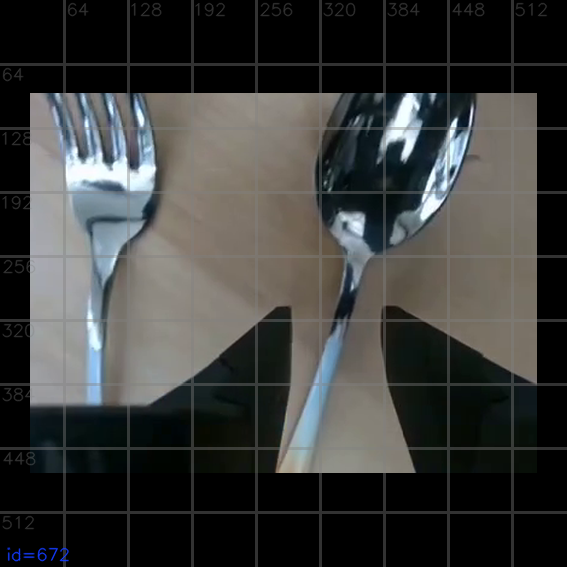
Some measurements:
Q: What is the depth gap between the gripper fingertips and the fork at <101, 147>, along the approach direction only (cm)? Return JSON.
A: {"result_cm": 1.1}
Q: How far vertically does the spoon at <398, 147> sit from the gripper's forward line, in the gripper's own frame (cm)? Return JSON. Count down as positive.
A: {"down_cm": -4.7}
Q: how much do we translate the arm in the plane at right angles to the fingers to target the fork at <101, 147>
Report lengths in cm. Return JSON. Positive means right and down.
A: {"right_cm": -6.5, "down_cm": -4.6}
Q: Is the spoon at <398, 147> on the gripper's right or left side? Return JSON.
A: {"result": "right"}
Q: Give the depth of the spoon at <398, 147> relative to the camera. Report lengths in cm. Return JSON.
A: {"result_cm": 8.8}
